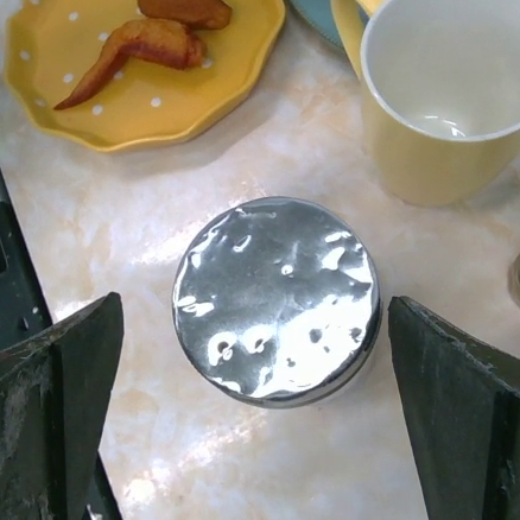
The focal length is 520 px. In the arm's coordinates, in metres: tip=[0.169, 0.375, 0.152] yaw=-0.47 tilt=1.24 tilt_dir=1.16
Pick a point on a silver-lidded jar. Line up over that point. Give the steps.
Silver-lidded jar: at (277, 289)
Where the gripper would land: (255, 309)
Offset right in the image ≈ 0.008 m
Offset up in the image ≈ 0.003 m
Image right, in the arm's axes = (cos(yaw), sin(yaw)) = (cos(-0.47), sin(-0.47)) = (0.892, -0.453)
Image up, in the arm's axes = (-sin(yaw), cos(yaw)) = (0.453, 0.892)
Move = offset right × image right + offset up × image up = 0.008 × (0.892, -0.453) + 0.003 × (0.453, 0.892) = (0.008, -0.001) m
Goal = tip + move = (0.169, 0.375) + (0.008, -0.001) = (0.177, 0.374) m
Length of the move = √(0.008² + (-0.001)²) = 0.008 m
Lined up already (within 0.02 m)? 0.008 < 0.02, so yes
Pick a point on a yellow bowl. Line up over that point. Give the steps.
Yellow bowl: at (162, 103)
Where the gripper would land: (255, 309)
Offset right in the image ≈ -0.085 m
Offset up in the image ≈ 0.165 m
Image right, in the arm's axes = (cos(yaw), sin(yaw)) = (cos(-0.47), sin(-0.47)) = (0.892, -0.453)
Image up, in the arm's axes = (-sin(yaw), cos(yaw)) = (0.453, 0.892)
Move = offset right × image right + offset up × image up = -0.085 × (0.892, -0.453) + 0.165 × (0.453, 0.892) = (-0.001, 0.186) m
Goal = tip + move = (0.169, 0.375) + (-0.001, 0.186) = (0.168, 0.561) m
Length of the move = √((-0.001)² + 0.186²) = 0.186 m
Lined up already (within 0.02 m)? 0.186 ≥ 0.02, so no
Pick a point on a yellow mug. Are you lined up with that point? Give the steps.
Yellow mug: at (458, 51)
Where the gripper would land: (255, 309)
Offset right in the image ≈ 0.086 m
Offset up in the image ≈ 0.140 m
Image right, in the arm's axes = (cos(yaw), sin(yaw)) = (cos(-0.47), sin(-0.47)) = (0.892, -0.453)
Image up, in the arm's axes = (-sin(yaw), cos(yaw)) = (0.453, 0.892)
Move = offset right × image right + offset up × image up = 0.086 × (0.892, -0.453) + 0.140 × (0.453, 0.892) = (0.140, 0.086) m
Goal = tip + move = (0.169, 0.375) + (0.140, 0.086) = (0.309, 0.461) m
Length of the move = √(0.140² + 0.086²) = 0.164 m
Lined up (within 0.02 m)? 0.164 ≥ 0.02, so no
